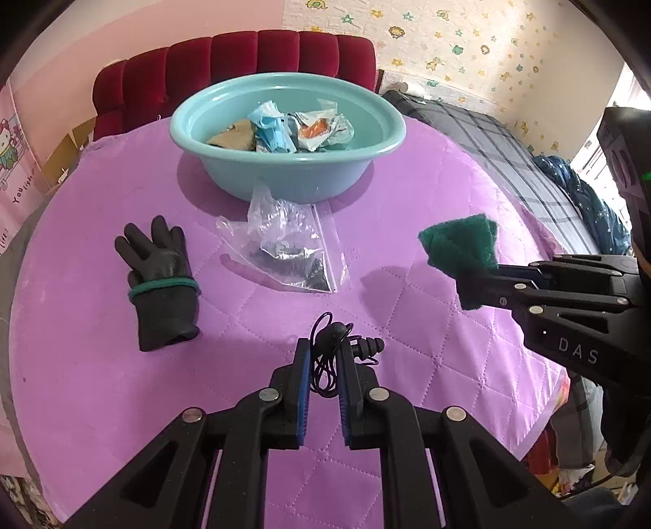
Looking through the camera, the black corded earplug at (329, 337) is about 4.5 in away.
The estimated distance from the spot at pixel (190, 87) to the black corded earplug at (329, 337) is 41.9 in.
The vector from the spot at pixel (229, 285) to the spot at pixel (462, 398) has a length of 9.7 in.
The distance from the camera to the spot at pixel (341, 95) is 11.7 in.
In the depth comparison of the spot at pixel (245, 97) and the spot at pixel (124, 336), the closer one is the spot at pixel (124, 336).
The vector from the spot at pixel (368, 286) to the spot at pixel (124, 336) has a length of 9.4 in.
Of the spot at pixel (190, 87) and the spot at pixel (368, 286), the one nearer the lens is the spot at pixel (368, 286).
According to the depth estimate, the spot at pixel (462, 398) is 7.6 in from the camera.
